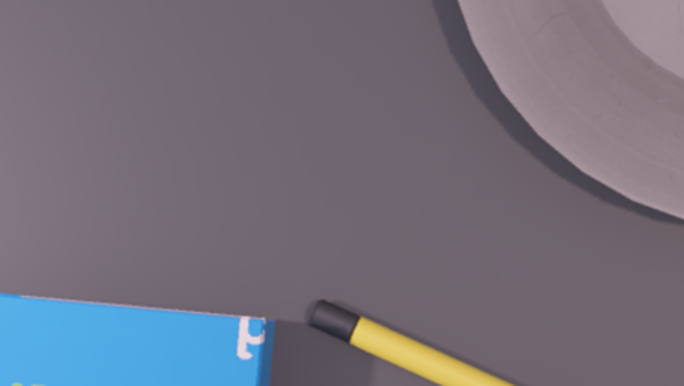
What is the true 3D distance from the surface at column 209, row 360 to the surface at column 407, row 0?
4.4 inches
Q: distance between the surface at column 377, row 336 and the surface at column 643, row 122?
3.5 inches
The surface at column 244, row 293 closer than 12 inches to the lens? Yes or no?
no
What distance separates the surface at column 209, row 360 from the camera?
17.9 inches
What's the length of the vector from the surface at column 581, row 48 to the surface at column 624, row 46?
0.5 inches
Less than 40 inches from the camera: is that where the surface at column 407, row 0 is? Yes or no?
yes
